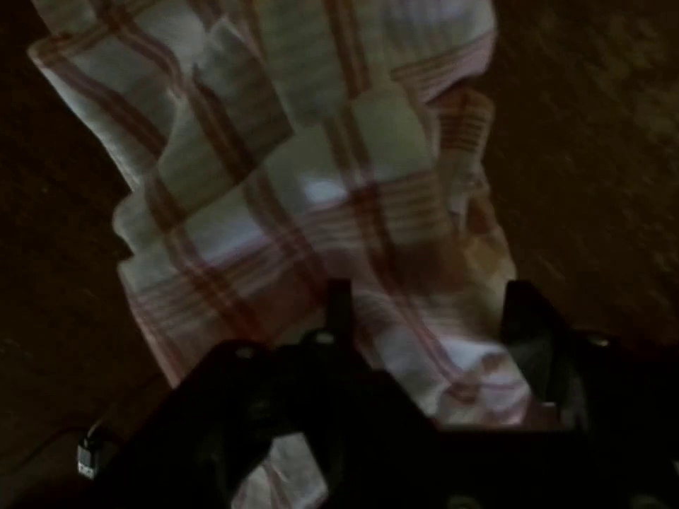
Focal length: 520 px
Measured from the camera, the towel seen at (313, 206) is 170 mm away.
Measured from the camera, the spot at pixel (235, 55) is 181 mm away.
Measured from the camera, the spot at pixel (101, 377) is 310 mm away.
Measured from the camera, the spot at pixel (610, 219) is 282 mm away.
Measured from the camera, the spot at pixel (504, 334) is 167 mm away.
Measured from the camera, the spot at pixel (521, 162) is 261 mm away.
